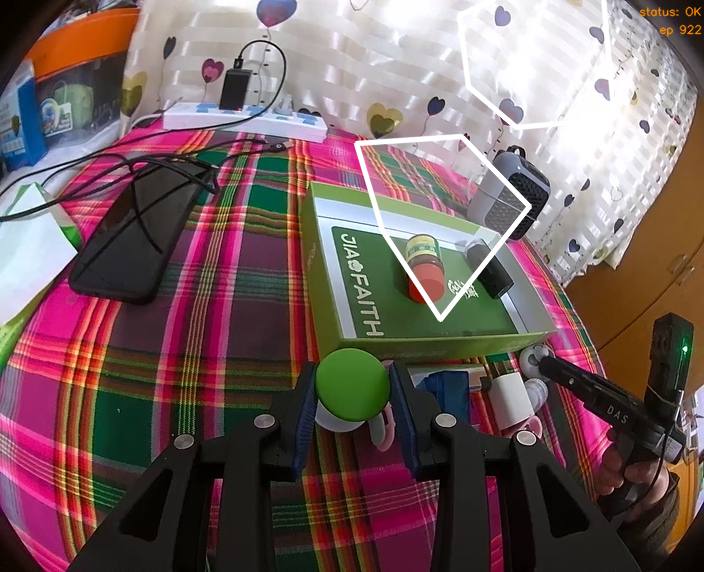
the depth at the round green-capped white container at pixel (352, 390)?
Roughly 10.8 centimetres
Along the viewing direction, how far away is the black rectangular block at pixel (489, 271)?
Roughly 25.8 centimetres
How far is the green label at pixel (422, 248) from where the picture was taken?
Roughly 20.8 centimetres
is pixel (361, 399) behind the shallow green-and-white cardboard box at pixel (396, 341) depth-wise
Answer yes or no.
No
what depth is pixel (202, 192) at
Roughly 20.3 centimetres
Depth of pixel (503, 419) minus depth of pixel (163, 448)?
Roughly 6.8 centimetres
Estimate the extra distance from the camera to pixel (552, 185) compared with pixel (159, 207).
Roughly 38.4 centimetres
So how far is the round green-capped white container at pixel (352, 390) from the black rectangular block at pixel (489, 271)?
Roughly 21.9 centimetres
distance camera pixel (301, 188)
Roughly 25.8 centimetres
